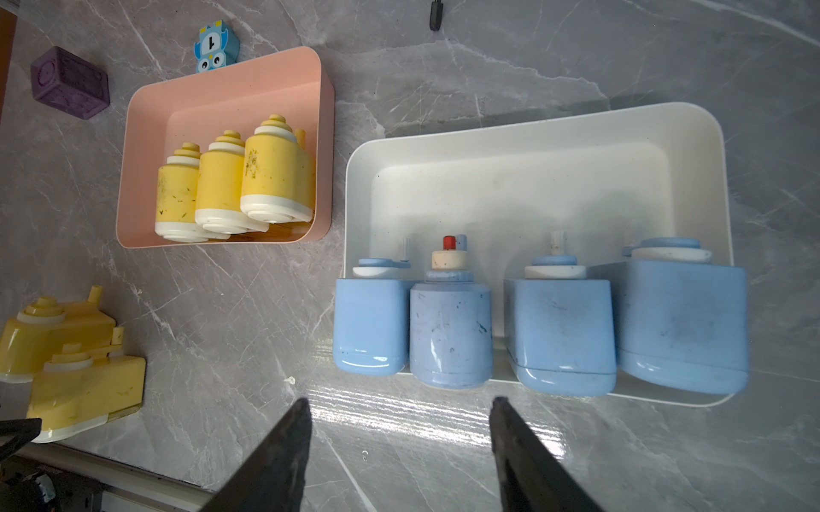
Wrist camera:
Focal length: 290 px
1. In a straight line, how far is the small blue cartoon toy located at (218, 47) from the fingertips (centimetres)?
44.6 cm
